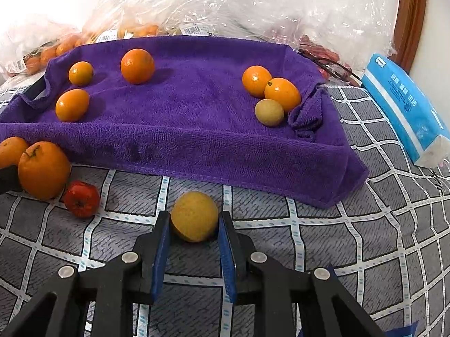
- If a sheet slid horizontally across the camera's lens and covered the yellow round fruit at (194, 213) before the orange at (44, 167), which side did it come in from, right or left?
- right
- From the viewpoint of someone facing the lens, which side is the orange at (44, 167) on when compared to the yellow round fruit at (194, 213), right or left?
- right
